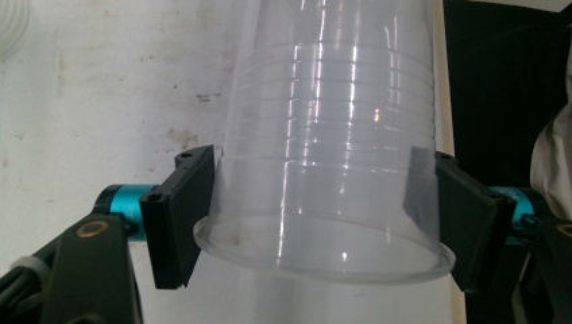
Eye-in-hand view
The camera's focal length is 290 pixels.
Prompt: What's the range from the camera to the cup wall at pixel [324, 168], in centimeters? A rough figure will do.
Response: 8

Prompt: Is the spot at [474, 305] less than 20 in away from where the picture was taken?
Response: yes

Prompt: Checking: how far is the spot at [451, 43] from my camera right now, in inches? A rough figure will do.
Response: 13

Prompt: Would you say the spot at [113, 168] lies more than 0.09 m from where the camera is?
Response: yes

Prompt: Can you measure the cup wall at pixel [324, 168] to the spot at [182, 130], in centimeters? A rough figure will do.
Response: 15

